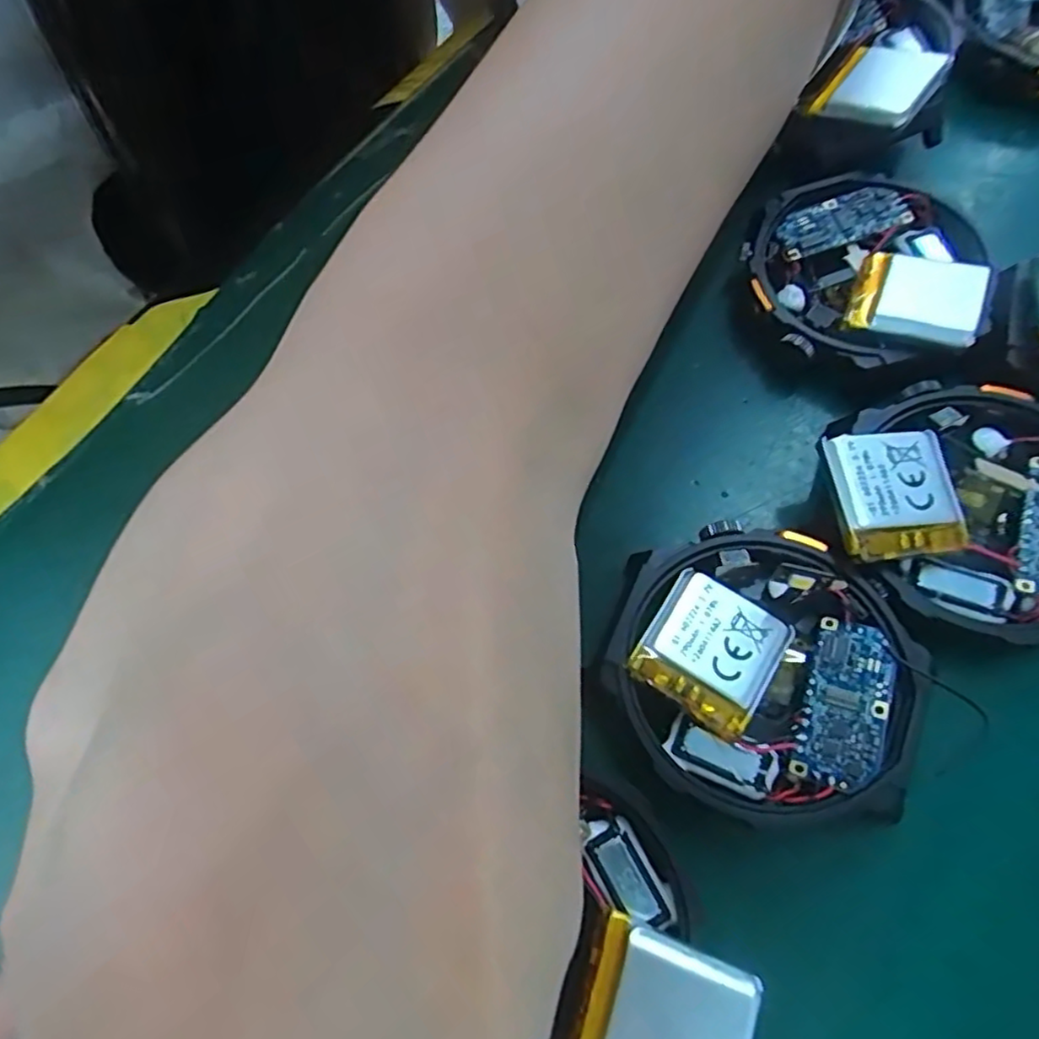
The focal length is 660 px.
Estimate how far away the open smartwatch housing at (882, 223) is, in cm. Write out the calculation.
Edge pixels: (739, 258), (989, 258)
Real size: about 5.3 cm
Size in the image = 989 - 739 = 250 px
Distance = focal length * real size / size in the image = 660 * 5.3 / 250 = 14.0 cm
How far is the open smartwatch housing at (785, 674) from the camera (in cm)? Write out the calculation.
Edge pixels: (600, 674), (929, 674)
Real size: about 5.7 cm
Size in the image = 929 - 600 = 329 px
Distance = focal length * real size / size in the image = 660 * 5.7 / 329 = 11.4 cm
